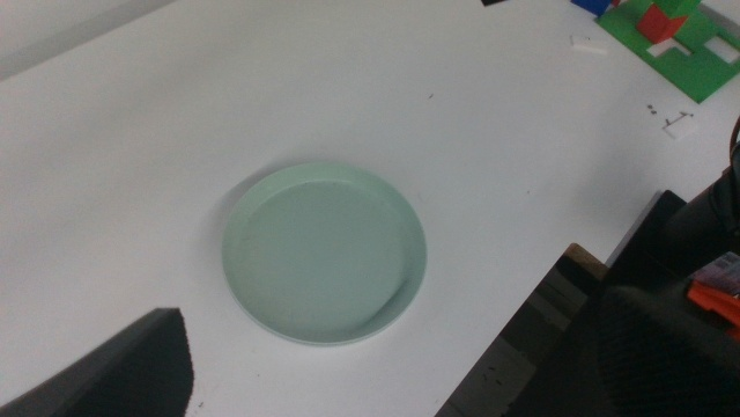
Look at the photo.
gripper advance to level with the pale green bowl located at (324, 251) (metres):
0.354
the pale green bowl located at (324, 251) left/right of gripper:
left
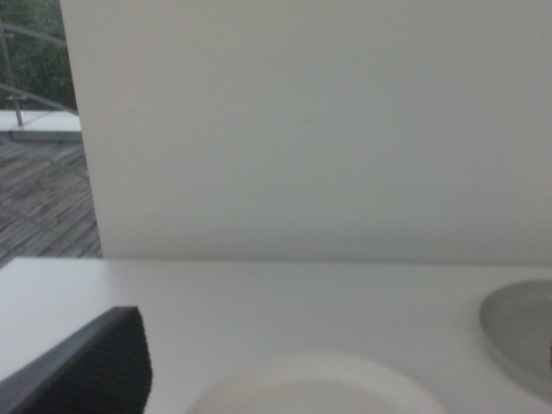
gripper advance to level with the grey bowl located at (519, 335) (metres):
0.311
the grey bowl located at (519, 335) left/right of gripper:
right
